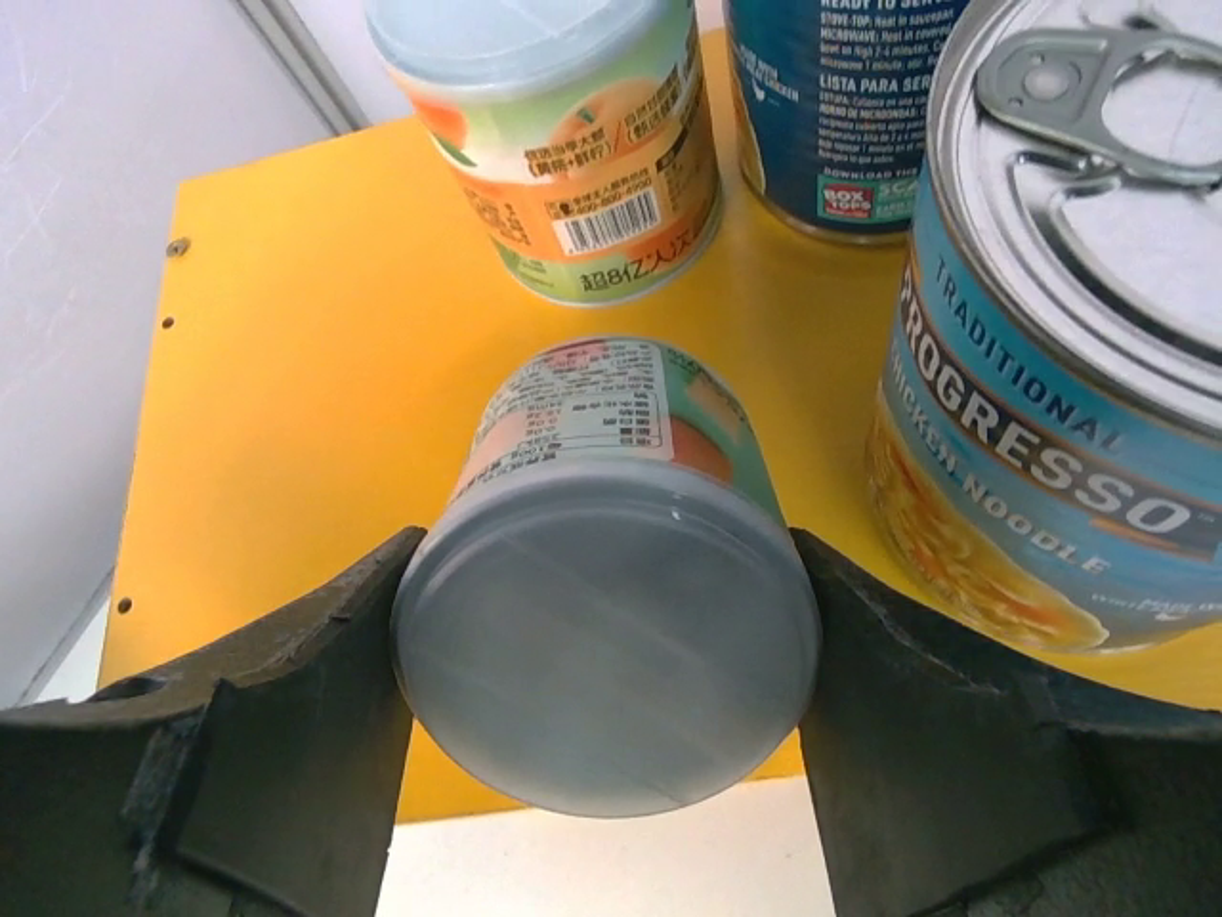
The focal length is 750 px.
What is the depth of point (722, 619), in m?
0.112
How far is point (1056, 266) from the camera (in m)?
0.083
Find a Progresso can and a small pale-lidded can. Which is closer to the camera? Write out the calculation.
Progresso can: pixel (1045, 440), depth ≈ 9.0 cm
Small pale-lidded can: pixel (604, 625), depth ≈ 11.4 cm
Compare the depths: 9.0 < 11.4
Closer: Progresso can
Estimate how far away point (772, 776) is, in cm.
17.1
